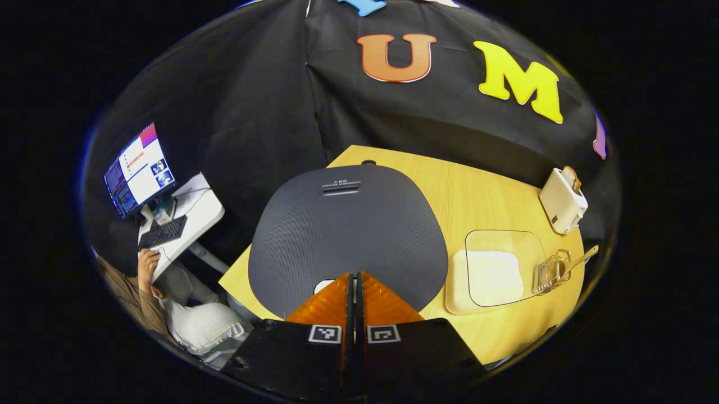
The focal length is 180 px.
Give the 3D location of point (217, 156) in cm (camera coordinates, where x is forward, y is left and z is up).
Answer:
(63.1, 67.5, 26.4)

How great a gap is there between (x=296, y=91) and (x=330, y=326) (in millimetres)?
902

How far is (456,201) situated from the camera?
0.450m

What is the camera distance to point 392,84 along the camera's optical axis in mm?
492

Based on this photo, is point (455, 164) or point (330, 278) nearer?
point (330, 278)

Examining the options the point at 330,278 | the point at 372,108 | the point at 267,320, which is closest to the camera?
the point at 267,320

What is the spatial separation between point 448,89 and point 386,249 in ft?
1.972

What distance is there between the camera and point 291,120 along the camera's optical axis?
719mm

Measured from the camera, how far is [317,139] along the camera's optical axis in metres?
0.849

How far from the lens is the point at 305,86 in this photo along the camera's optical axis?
62.7 centimetres

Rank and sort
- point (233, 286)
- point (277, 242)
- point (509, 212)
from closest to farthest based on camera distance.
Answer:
point (277, 242)
point (233, 286)
point (509, 212)

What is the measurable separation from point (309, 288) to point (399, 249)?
0.090m

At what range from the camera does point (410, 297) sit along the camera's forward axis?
0.405ft

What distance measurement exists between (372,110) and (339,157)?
0.256 meters

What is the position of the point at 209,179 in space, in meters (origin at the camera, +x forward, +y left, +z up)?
(0.679, 0.767, 0.145)

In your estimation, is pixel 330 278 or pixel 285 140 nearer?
pixel 330 278

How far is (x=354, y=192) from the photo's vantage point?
8.05 inches

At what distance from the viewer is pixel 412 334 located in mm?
55

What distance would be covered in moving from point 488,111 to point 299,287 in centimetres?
67.6

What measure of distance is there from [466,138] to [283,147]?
807mm

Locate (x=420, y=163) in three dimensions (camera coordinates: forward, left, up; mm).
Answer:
(618, -234, 175)

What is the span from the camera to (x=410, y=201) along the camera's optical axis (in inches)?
7.49

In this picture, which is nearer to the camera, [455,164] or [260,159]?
[455,164]
